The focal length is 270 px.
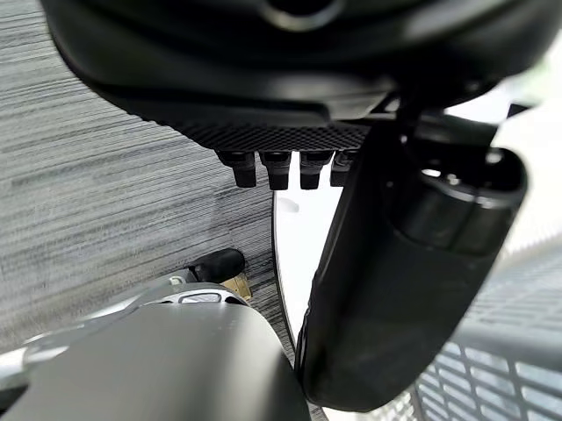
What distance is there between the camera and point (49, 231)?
0.54 metres

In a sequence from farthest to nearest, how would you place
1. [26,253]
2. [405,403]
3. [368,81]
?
[26,253] > [405,403] > [368,81]

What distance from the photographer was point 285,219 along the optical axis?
10.24 inches

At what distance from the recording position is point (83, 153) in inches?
22.48

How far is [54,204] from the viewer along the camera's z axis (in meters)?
0.55

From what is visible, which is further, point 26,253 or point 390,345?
point 26,253

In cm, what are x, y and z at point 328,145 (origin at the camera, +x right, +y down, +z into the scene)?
(1.0, -2.4, 8.4)

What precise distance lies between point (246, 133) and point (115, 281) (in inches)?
24.25

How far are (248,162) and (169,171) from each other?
560mm

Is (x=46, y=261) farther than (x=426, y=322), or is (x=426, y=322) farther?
(x=46, y=261)

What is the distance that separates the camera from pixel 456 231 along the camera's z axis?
0.05m

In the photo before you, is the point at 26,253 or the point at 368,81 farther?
the point at 26,253

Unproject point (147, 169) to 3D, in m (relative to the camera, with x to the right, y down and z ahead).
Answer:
(-0.333, -0.119, 0.597)

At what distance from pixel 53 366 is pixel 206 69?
0.329 feet

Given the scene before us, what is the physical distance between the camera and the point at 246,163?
122mm

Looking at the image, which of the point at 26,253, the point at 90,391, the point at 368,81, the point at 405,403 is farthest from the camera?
the point at 26,253

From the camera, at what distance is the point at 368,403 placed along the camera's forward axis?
76mm

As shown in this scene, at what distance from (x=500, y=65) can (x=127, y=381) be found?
11.5 centimetres

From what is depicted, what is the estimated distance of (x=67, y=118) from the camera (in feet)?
1.88

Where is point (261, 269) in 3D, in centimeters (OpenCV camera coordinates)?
(-8.0, 11.0, 62.0)

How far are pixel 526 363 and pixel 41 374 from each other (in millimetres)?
227

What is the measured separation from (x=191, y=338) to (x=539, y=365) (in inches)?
7.26

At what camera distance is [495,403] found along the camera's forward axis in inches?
7.07
